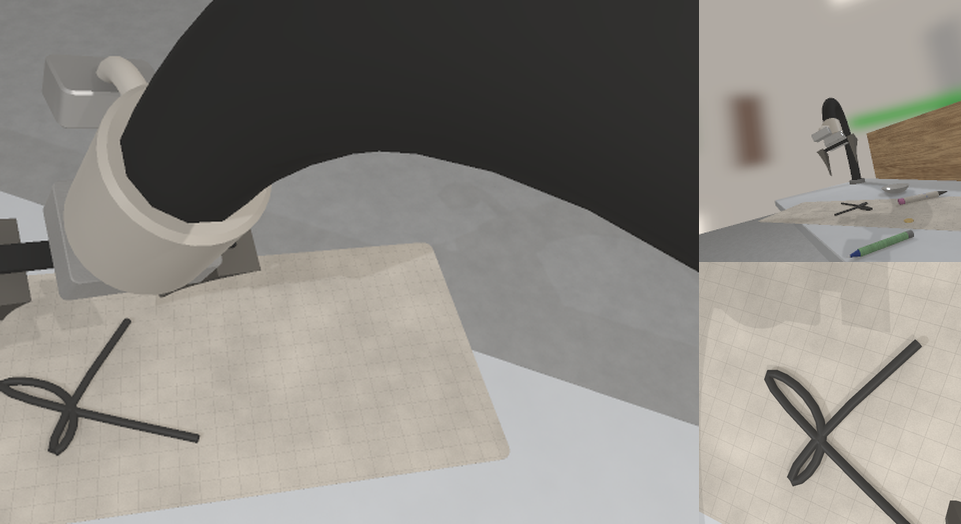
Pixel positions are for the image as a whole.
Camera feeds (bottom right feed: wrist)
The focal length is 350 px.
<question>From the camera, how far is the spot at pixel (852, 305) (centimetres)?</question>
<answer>About 23.2 centimetres</answer>
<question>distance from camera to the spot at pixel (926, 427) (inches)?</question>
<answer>About 8.5 inches</answer>
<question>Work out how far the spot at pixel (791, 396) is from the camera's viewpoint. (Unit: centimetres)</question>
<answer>About 24.1 centimetres</answer>
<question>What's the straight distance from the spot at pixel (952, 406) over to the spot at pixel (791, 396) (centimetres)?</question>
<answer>About 10.5 centimetres</answer>
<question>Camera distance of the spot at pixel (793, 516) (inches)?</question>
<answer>About 9.4 inches</answer>
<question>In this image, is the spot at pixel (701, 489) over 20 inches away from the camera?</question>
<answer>No</answer>
